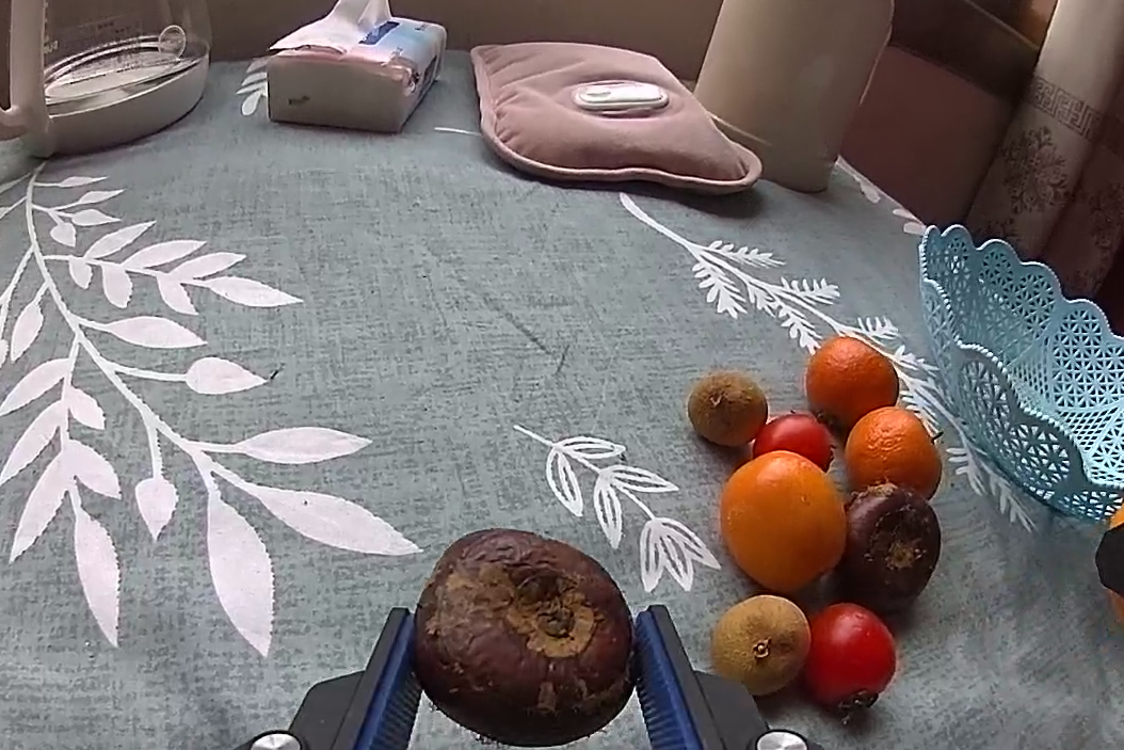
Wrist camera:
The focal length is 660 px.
1. width of the dark brown round fruit seen at (522,636)? Report lengths in millimeters.
38 millimeters
2. In the actual world, the cream thermos seen at (813,31) is how far from the tissue pack seen at (359,63)? Report lengths in millimeters.
302 millimeters
